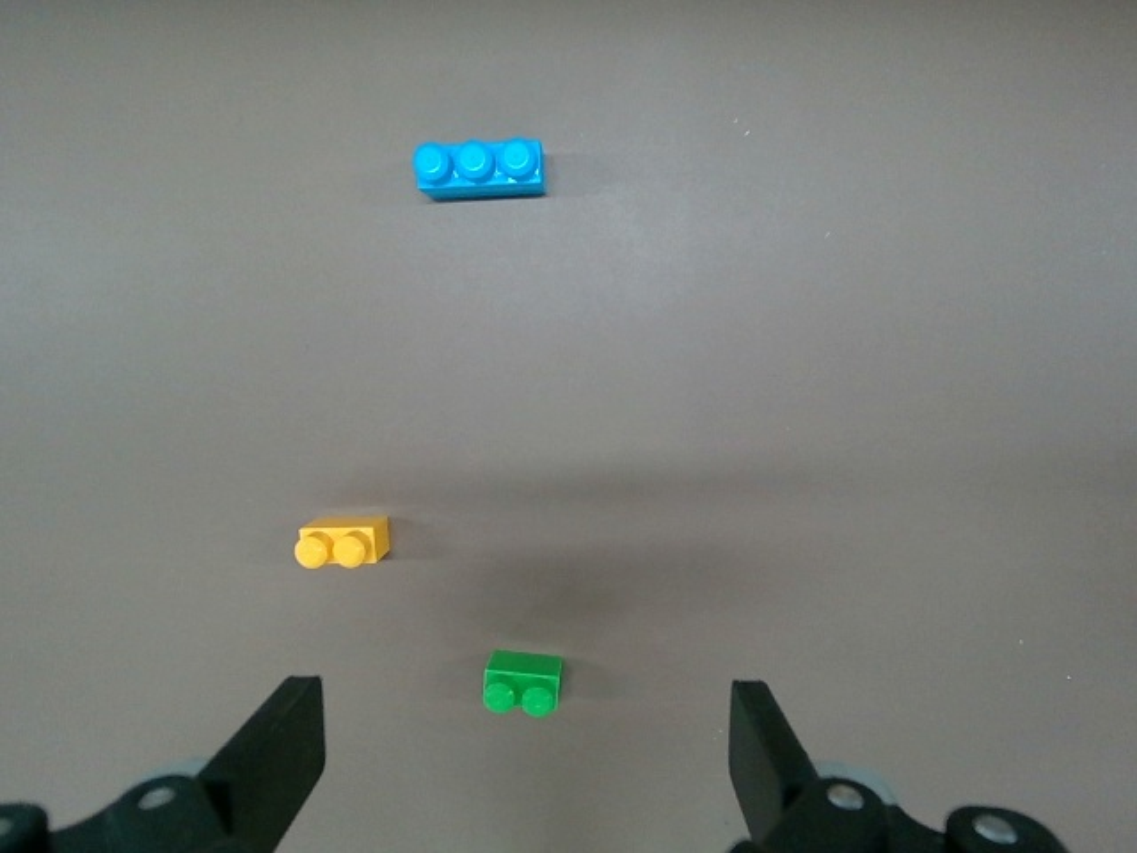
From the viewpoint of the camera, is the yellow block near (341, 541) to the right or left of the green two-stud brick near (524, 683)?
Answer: Left
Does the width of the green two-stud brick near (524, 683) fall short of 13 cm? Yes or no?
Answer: Yes
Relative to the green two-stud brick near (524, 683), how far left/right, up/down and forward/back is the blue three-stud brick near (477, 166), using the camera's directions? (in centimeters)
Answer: 3.0 cm to the left, 40.0 cm up, 7.1 cm back
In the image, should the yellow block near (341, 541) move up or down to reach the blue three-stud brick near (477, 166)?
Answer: Up
